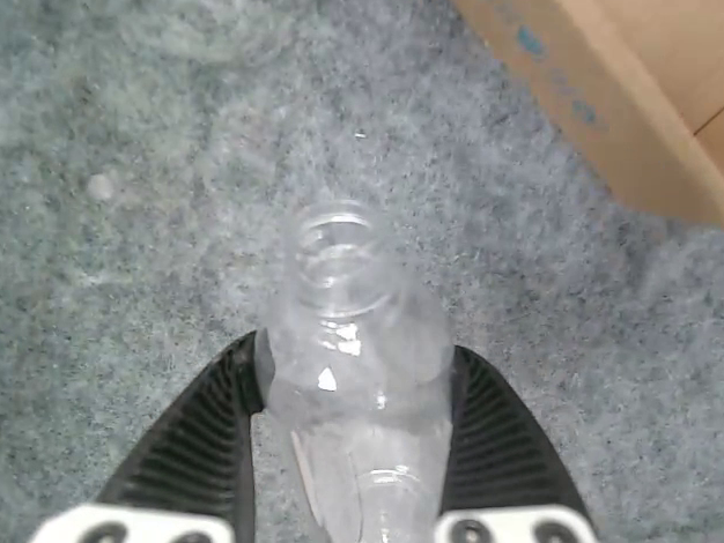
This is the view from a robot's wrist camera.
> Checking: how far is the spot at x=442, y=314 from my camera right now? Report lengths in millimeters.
about 178mm
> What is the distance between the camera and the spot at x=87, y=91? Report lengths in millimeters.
about 157mm
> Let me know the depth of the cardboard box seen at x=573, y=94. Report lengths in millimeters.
about 138mm
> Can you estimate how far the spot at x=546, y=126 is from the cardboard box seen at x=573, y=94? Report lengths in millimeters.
about 27mm
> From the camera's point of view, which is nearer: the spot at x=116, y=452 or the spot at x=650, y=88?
the spot at x=650, y=88
